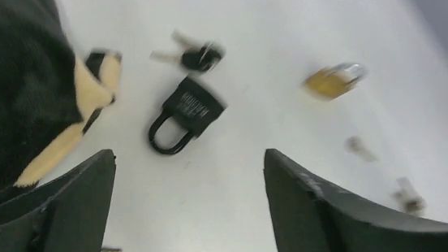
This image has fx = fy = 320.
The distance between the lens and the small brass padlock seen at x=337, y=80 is 398 millimetres.
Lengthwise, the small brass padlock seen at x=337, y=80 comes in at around 69 millimetres.
